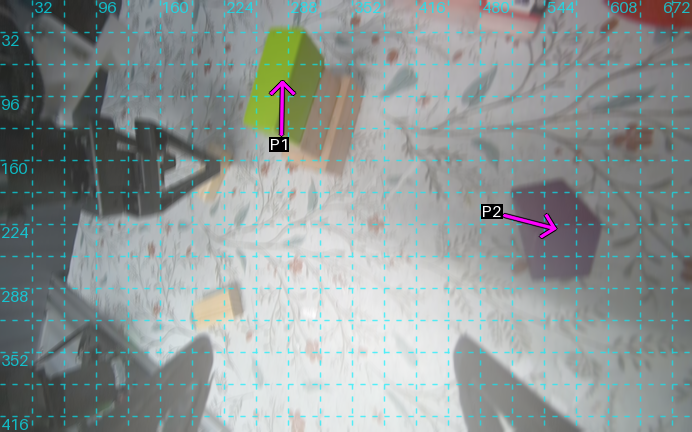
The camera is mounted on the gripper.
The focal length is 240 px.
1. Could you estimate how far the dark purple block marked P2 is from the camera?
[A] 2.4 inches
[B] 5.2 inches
[B]
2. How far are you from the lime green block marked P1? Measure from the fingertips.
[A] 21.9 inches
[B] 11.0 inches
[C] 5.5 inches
[C]
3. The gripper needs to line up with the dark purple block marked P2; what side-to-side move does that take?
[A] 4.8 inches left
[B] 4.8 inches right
[B]
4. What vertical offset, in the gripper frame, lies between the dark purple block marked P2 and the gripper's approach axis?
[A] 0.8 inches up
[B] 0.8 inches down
[A]
